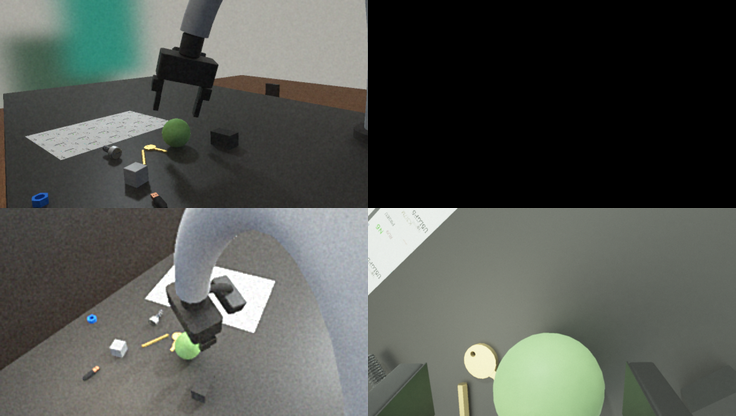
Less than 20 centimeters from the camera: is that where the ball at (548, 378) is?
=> yes
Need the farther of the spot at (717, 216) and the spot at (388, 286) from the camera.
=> spot at (388, 286)
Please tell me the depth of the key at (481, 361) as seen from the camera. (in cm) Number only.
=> 18.0
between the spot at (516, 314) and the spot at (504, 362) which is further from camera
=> spot at (516, 314)
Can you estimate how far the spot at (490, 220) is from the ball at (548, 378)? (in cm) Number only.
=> 10.6
